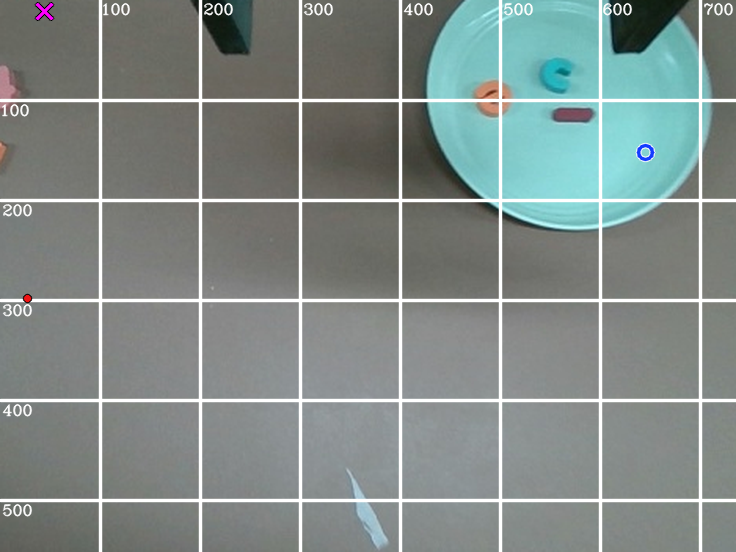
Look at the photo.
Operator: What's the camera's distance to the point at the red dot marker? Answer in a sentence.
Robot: The camera sees the point at the red dot marker at a depth of 43.0 cm.
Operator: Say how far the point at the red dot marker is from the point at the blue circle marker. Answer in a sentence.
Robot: distance from the point at the red dot marker to the point at the blue circle marker is roughly 44.7 cm
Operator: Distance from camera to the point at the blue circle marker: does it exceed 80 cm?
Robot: No.
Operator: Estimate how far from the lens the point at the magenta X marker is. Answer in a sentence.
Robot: The scene depth at the point at the magenta X marker is 46.3 cm.
